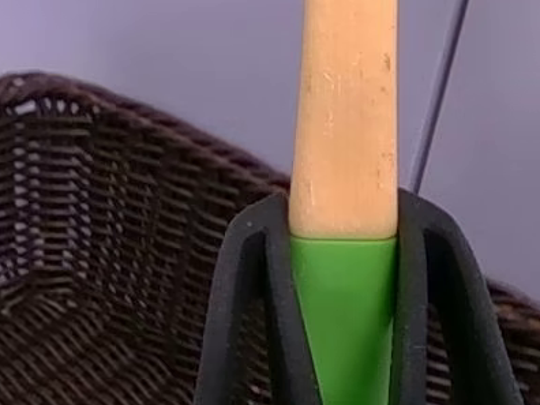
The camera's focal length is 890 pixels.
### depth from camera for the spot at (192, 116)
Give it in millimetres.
390 millimetres

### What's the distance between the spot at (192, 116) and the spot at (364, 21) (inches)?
10.6 inches

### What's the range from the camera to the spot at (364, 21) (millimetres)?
126 millimetres

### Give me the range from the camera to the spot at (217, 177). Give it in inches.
14.3 inches

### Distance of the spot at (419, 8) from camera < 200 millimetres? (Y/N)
N

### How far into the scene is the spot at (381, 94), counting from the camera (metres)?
0.128 metres

